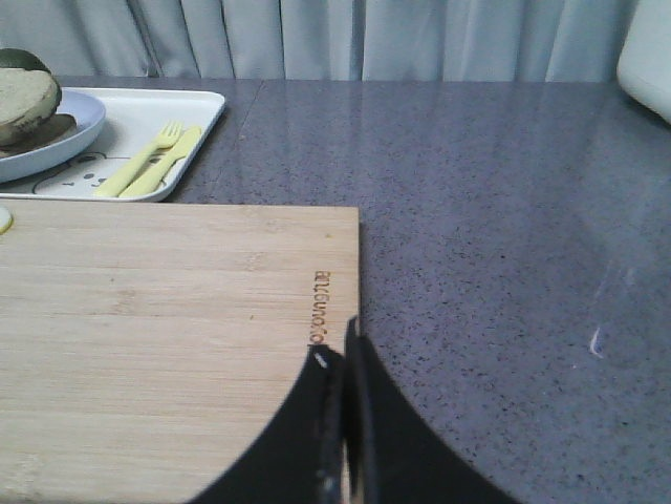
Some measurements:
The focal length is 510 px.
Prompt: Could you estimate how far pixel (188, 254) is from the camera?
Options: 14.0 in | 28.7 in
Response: 14.0 in

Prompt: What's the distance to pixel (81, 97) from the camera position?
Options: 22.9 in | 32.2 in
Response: 22.9 in

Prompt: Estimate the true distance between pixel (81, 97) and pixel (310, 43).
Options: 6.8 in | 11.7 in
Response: 11.7 in

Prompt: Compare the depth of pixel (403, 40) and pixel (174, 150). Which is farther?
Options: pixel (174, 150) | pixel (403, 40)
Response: pixel (403, 40)

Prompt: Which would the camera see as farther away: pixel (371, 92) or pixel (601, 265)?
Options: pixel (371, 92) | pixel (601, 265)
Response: pixel (371, 92)

